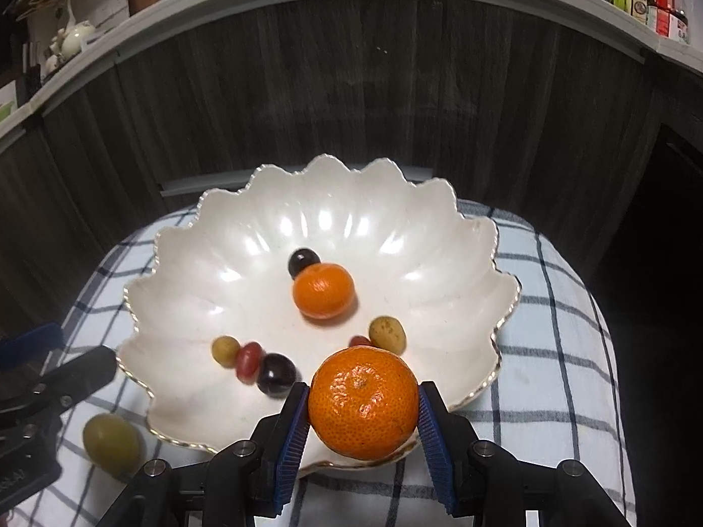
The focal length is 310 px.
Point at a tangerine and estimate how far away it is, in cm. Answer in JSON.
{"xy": [323, 291], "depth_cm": 21.9}
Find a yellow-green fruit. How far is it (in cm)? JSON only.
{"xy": [111, 439], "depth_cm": 14.9}
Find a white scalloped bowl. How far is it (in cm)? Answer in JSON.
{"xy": [198, 283], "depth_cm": 25.2}
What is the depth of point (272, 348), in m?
0.230
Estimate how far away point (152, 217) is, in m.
0.625
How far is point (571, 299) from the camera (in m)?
0.247
